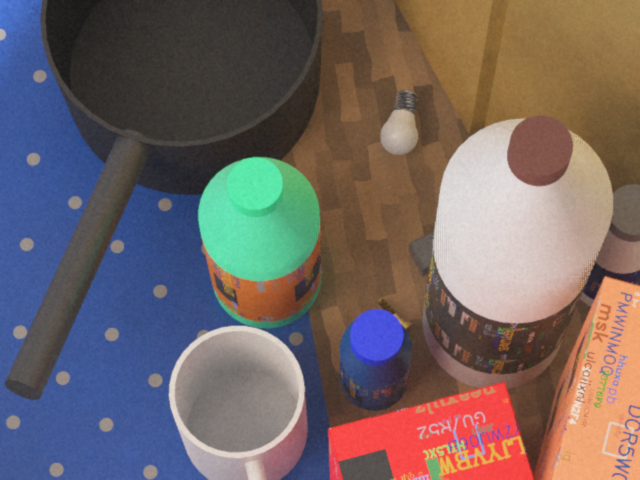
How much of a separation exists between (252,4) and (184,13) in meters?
0.045

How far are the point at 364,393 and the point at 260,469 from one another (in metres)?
0.090

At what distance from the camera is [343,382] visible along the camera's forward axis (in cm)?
118.3

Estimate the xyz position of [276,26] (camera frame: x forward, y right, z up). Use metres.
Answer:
(1.279, -0.028, 0.139)

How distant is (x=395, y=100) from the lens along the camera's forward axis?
4.114ft

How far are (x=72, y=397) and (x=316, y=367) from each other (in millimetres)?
151

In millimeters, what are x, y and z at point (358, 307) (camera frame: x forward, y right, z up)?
(1225, 24, -42)

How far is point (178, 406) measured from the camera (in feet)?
3.727

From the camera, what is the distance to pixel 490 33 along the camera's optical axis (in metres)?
1.106

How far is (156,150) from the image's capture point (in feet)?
3.831

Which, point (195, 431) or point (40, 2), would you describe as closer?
point (195, 431)

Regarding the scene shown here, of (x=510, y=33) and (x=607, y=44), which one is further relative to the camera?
(x=510, y=33)

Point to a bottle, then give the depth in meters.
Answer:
(513,249), 0.972 meters

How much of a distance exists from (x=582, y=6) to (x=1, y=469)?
46.0cm

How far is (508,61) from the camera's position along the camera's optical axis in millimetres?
1128

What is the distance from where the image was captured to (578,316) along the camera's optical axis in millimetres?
1221

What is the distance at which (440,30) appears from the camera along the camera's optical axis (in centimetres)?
120.3
